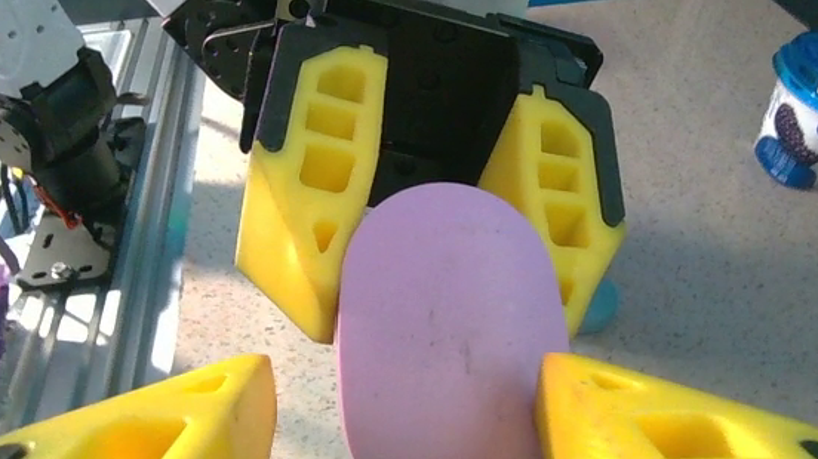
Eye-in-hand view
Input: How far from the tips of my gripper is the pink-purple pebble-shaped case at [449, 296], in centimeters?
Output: 1.6 cm
